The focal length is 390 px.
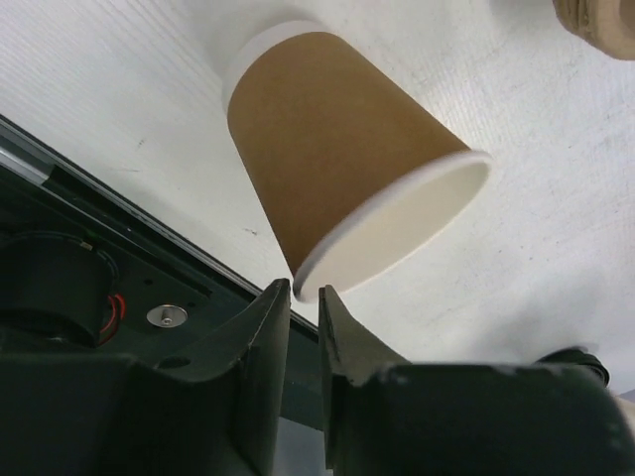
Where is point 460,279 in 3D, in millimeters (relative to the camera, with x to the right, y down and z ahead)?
(132, 33, 352)

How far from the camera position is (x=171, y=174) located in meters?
0.224

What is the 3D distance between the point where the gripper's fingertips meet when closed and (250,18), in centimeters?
12.3

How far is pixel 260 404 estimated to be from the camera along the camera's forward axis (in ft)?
0.280

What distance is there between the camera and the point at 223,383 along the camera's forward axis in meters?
0.054

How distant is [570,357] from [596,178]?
317mm

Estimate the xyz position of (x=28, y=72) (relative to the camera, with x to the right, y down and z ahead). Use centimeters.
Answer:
(-13.0, -7.7, 17.4)

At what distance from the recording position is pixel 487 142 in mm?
247

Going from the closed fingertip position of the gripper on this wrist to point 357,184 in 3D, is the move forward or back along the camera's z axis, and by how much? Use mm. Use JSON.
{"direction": "back", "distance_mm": 34}

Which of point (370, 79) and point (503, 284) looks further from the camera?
point (503, 284)

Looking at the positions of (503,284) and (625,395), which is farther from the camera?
(625,395)

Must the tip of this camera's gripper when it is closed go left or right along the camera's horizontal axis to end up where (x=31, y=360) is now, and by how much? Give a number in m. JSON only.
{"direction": "left", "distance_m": 0.019}

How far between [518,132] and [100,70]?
23.8 centimetres

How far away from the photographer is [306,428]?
0.553 metres

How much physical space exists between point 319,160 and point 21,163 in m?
0.176

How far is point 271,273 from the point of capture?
301mm

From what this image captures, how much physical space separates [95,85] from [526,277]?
374 mm

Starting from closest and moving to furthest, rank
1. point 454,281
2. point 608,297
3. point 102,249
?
1. point 102,249
2. point 454,281
3. point 608,297

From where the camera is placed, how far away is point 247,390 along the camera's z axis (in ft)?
0.227

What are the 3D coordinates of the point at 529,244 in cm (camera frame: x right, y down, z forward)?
(18.4, 0.2, 33.3)

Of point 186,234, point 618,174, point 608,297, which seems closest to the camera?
point 186,234

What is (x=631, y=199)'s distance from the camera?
314mm

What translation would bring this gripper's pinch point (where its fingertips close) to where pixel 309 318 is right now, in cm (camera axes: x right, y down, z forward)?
(-0.1, 5.2, 20.5)

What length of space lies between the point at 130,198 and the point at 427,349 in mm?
351

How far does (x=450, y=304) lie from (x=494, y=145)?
0.182m

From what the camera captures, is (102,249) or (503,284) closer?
(102,249)

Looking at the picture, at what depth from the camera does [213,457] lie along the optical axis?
0.195 feet
